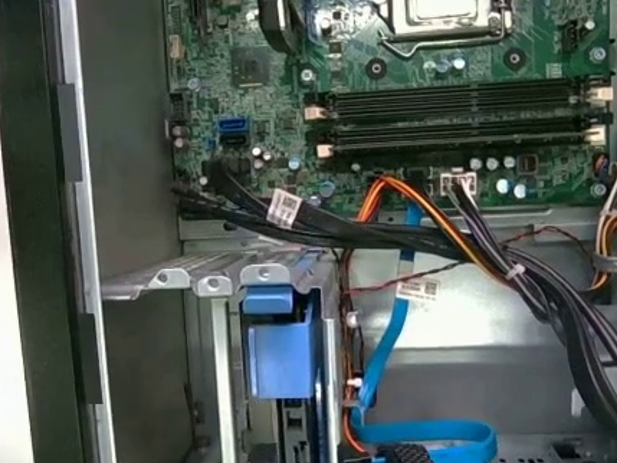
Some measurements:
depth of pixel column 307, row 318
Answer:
Roughly 20.0 cm.
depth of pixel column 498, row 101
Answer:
Roughly 31.3 cm.
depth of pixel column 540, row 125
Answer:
Roughly 31.0 cm.
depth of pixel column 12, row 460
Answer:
Roughly 38.7 cm.
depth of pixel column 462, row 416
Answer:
Roughly 35.2 cm.
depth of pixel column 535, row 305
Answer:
Roughly 26.6 cm.
